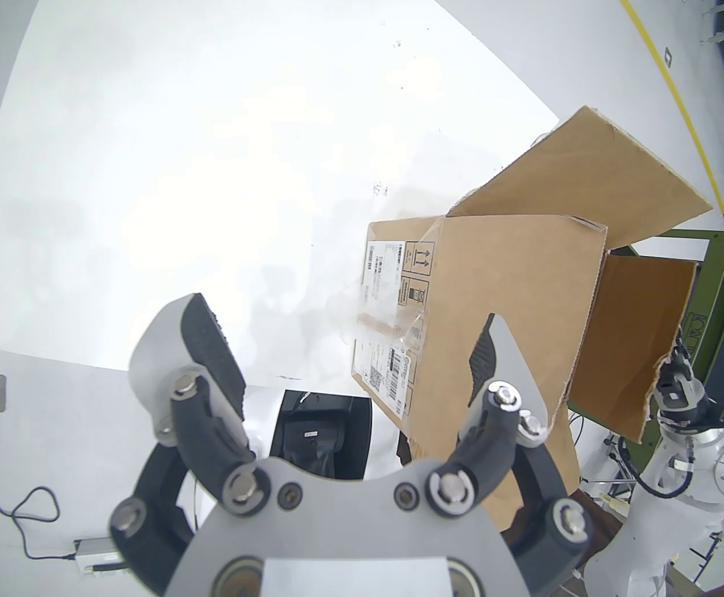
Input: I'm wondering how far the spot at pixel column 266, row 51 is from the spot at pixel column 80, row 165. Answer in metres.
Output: 0.238 metres.
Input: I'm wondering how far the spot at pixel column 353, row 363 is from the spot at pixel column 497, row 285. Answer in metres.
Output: 0.271 metres.
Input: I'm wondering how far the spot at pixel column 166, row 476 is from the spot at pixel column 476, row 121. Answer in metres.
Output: 0.561 metres.
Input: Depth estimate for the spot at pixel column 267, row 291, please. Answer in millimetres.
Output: 353 millimetres.
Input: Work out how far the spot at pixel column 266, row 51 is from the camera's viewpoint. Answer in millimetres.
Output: 303 millimetres.
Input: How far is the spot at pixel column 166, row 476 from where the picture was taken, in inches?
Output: 2.8 inches.
